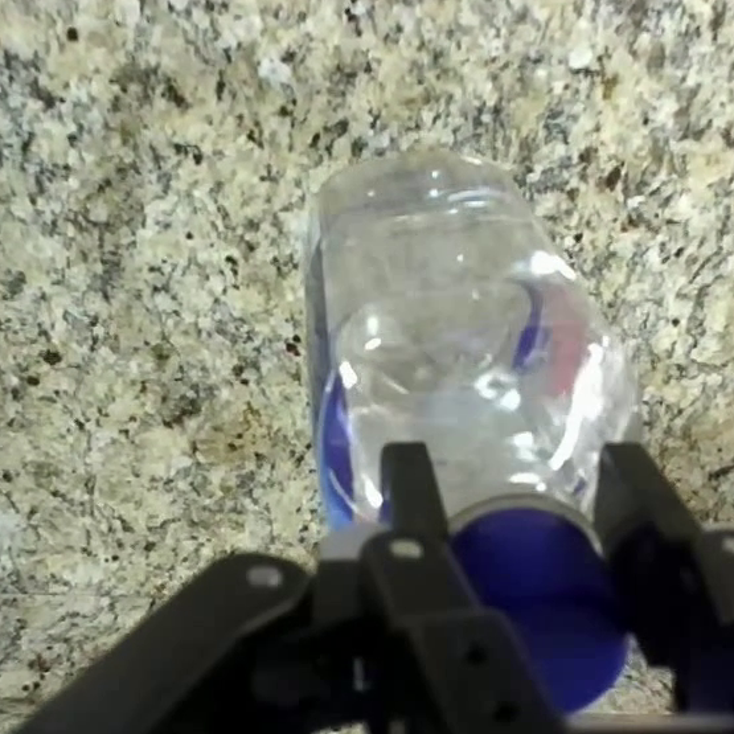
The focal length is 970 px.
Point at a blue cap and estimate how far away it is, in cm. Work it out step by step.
Location: (527, 552)
Endpoints: (493, 510), (615, 681)
Size in the image = √((615 - 493)² + (681 - 510)²) = 210 px
Actual size ≈ 3.3 cm
Distance from the camera = focal length × actual size / size in the image = 970 × 3.3 / 210 = 15.2 cm
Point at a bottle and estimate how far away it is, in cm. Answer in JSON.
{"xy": [467, 357], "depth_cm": 20.0}
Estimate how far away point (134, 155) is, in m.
0.392
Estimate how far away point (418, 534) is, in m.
0.132
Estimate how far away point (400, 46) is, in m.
0.382
